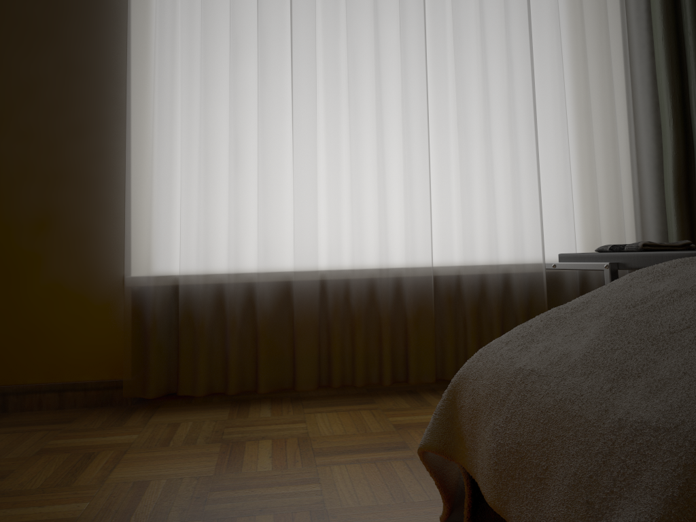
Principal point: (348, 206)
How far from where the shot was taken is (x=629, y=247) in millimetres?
1601

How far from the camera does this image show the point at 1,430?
1947 millimetres

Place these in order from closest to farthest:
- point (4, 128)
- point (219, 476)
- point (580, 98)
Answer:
point (219, 476) → point (4, 128) → point (580, 98)

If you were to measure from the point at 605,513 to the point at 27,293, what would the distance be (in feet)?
7.19

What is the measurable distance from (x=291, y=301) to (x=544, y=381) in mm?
1574

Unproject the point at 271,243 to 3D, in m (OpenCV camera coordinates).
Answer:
(-0.29, 0.14, 2.27)

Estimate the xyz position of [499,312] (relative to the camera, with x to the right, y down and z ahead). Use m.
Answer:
(0.59, 0.41, 2.35)

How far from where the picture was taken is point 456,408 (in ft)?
3.32

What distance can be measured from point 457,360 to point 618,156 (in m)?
1.06

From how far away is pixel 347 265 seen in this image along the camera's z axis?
232 centimetres

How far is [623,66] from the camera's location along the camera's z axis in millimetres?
2556

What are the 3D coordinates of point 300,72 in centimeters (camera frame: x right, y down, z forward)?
(-19, -52, 233)

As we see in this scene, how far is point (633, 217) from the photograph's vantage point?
2505 millimetres

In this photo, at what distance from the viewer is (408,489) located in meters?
1.36

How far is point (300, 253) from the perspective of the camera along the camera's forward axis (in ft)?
7.41

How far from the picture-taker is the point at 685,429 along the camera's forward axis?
1.77 ft

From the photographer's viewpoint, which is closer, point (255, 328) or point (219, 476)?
point (219, 476)

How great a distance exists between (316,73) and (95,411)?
150 centimetres

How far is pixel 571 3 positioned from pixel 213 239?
1780mm

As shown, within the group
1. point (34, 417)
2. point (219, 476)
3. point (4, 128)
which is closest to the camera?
point (219, 476)

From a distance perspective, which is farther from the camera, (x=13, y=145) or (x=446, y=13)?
(x=446, y=13)

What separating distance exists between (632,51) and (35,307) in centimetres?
259

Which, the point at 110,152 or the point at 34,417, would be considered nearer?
the point at 34,417
